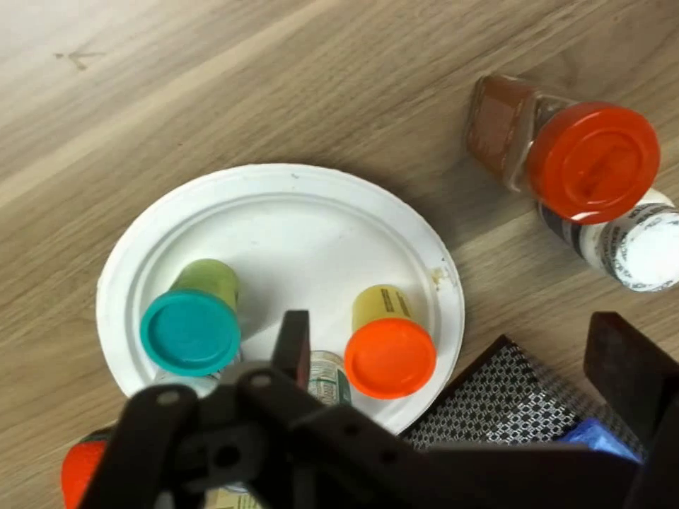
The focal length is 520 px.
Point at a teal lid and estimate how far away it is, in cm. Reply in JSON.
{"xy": [188, 327], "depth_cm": 27.2}
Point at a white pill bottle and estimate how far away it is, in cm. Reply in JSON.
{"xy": [643, 246], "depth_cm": 23.1}
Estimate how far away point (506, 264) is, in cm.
32.6
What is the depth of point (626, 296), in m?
0.342
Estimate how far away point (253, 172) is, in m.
0.268
